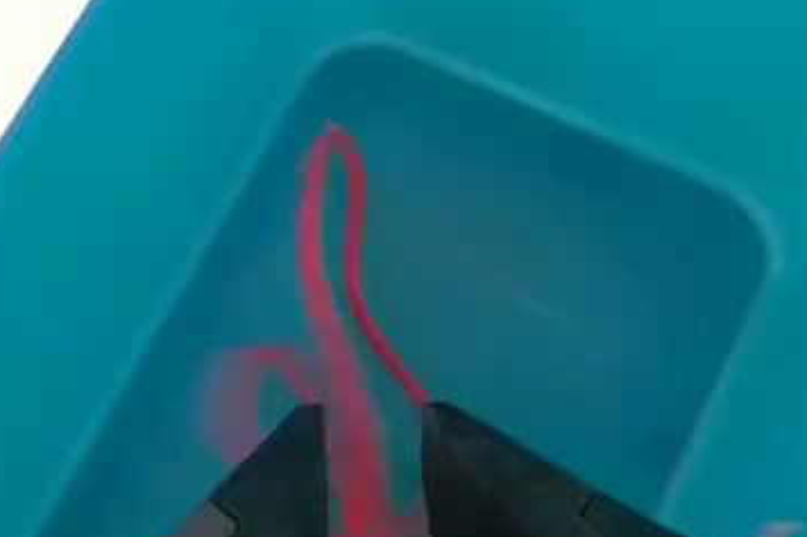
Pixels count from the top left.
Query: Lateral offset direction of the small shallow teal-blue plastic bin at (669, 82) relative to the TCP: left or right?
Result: Right
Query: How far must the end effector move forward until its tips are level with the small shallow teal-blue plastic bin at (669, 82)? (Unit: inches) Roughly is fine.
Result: Around 2 in
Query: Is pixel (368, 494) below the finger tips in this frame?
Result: Yes
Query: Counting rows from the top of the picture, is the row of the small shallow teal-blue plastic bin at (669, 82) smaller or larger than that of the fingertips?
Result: Smaller
